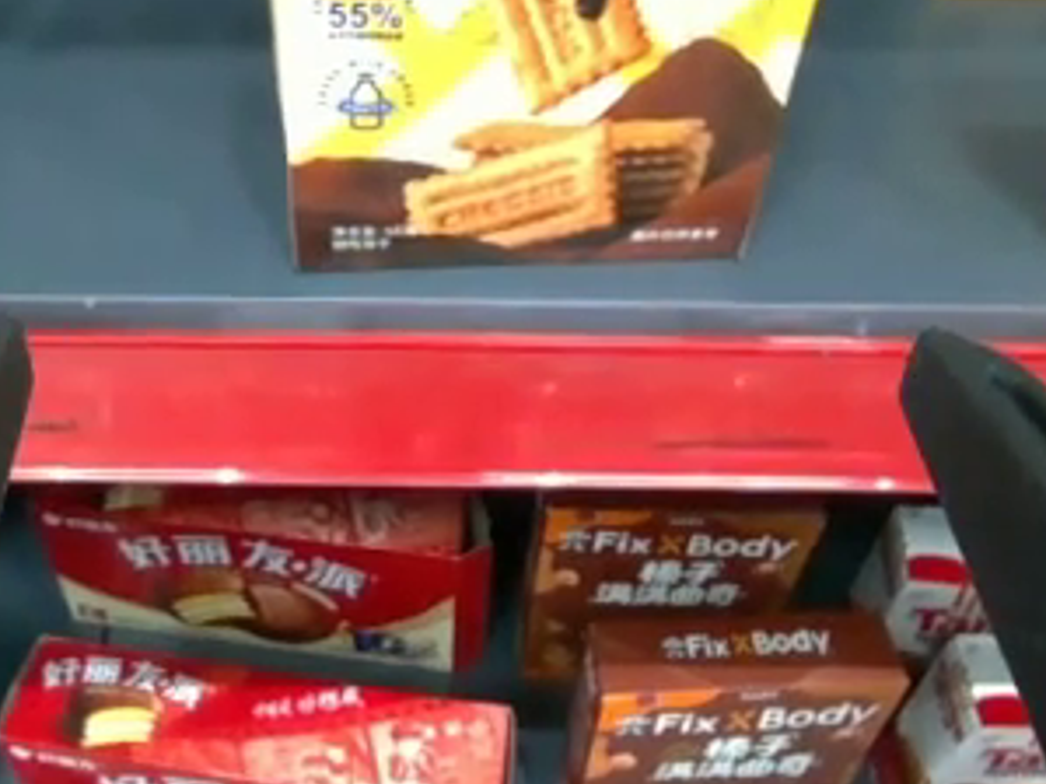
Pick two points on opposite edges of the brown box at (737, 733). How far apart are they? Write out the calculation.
True span: about 14.0 cm
Edges: (572, 738), (879, 729)
Apparent span = sqrt((879 - 572)^2 + (738 - 729)^2) = 307 px
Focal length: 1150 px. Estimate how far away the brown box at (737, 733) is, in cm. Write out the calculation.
Distance = focal length * true span / apparent span = 1150 * 14.0 / 307 = 52.4 cm
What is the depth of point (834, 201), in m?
0.319
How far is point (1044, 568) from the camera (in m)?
0.097
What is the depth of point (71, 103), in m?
0.358
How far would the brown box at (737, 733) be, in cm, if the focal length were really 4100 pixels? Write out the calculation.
Distance = focal length * true span / apparent span = 4100 * 14.0 / 307 = 187.0 cm
